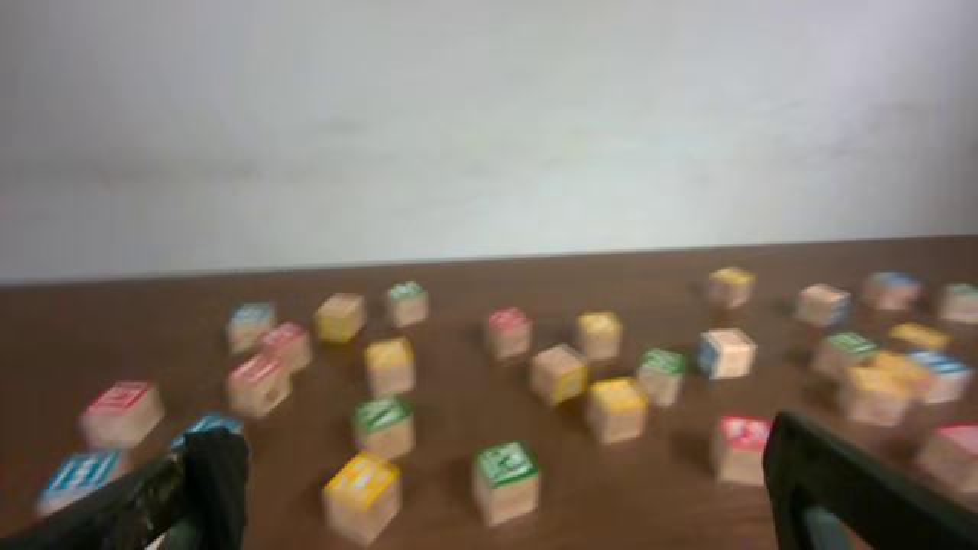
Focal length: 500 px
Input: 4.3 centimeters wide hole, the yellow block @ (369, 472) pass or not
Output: Yes
